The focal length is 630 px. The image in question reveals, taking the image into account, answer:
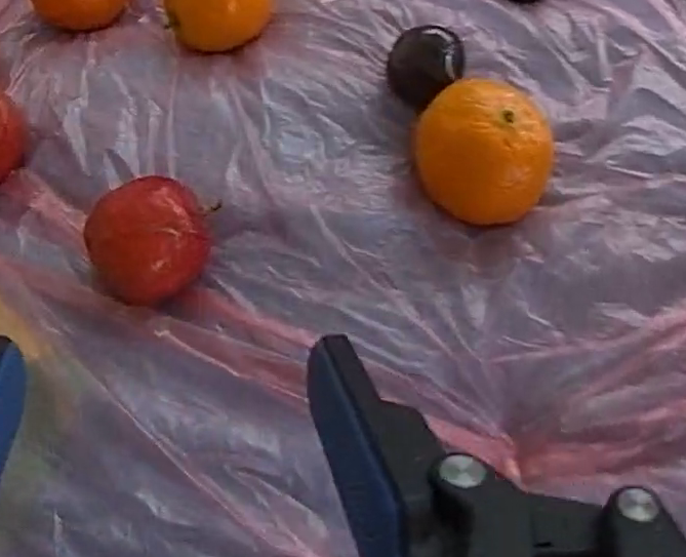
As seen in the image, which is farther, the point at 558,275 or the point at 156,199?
the point at 558,275

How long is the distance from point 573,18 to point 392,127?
103 mm

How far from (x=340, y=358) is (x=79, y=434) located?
82 millimetres

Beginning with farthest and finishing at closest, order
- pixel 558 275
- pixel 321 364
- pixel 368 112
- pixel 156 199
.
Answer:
pixel 368 112 > pixel 558 275 > pixel 156 199 > pixel 321 364

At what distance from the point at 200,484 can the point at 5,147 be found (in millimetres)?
125

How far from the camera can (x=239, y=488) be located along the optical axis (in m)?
0.147

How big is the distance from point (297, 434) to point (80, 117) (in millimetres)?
129

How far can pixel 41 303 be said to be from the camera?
0.542 ft

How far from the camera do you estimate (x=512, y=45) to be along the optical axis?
0.742ft

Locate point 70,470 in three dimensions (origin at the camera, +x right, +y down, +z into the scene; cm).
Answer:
(-6.5, 5.1, 14.4)

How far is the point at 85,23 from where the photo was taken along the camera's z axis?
0.733ft

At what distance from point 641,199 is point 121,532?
186 mm

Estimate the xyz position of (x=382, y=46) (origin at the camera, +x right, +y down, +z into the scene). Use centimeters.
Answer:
(1.8, -8.4, 22.4)

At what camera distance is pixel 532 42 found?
0.227 metres

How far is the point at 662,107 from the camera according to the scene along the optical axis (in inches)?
8.55

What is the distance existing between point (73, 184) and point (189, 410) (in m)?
0.084

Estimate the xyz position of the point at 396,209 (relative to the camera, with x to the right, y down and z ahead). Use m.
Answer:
(0.016, -0.020, 0.190)

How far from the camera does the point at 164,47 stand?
22.1cm

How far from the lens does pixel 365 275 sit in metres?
0.180

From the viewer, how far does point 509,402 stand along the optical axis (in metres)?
0.167

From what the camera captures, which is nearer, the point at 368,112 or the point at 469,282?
the point at 469,282

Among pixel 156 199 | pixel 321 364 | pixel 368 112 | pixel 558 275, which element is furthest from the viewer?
pixel 368 112

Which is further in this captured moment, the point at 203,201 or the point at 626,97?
the point at 626,97
